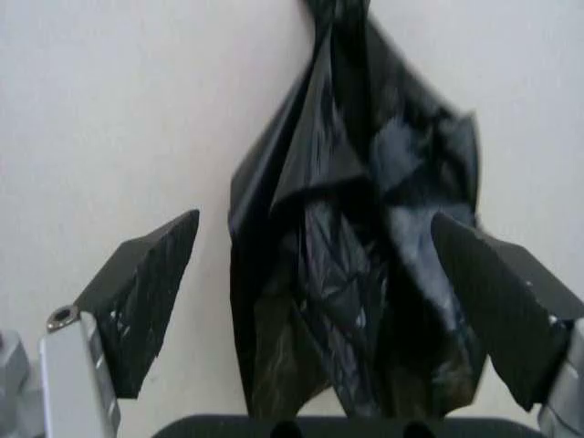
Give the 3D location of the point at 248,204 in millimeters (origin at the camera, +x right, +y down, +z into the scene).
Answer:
(-36, -11, 266)

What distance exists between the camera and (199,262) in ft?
1.07

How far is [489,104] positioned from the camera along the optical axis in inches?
15.25

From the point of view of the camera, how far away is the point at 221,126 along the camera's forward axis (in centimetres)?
29.5

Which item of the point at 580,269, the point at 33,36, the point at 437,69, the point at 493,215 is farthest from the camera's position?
the point at 580,269

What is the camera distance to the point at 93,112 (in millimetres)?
259

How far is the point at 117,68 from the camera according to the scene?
0.837ft

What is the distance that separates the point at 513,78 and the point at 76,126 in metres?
0.51

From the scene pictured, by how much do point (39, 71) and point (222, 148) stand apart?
0.15 metres

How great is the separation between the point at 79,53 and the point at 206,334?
9.70 inches

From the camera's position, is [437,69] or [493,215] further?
[493,215]

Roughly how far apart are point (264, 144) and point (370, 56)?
0.12 meters

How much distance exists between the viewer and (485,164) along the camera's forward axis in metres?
0.41

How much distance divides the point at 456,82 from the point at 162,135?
346 mm

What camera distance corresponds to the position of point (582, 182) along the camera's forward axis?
0.49 m

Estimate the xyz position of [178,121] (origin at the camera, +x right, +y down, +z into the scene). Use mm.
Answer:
(-105, -72, 281)

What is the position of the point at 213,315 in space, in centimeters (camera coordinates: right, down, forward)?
(-8.9, 8.3, 35.2)

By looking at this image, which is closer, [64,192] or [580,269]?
[64,192]

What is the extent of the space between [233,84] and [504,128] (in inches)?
14.64

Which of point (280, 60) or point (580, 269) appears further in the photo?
point (580, 269)

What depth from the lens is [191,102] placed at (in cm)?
28.0

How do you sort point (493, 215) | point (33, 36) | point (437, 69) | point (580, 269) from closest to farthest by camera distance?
1. point (33, 36)
2. point (437, 69)
3. point (493, 215)
4. point (580, 269)

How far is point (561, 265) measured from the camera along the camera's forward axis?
537mm
